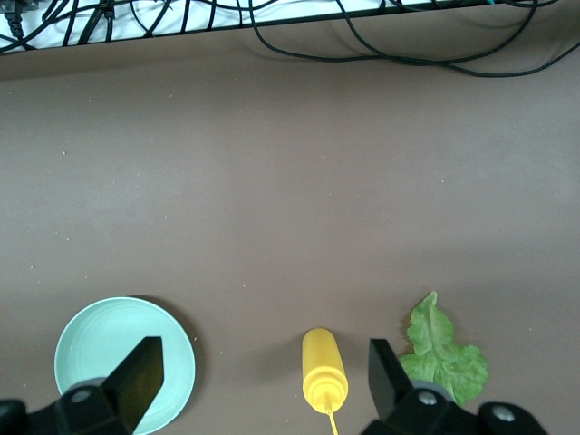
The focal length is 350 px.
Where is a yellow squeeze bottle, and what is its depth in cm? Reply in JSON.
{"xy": [324, 384], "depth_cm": 35.2}
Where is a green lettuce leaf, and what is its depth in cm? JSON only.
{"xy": [446, 362], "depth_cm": 48.5}
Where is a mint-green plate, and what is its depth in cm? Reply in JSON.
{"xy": [105, 331], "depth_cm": 50.4}
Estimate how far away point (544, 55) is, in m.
0.485
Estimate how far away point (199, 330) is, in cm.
50.7
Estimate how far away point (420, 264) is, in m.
0.496
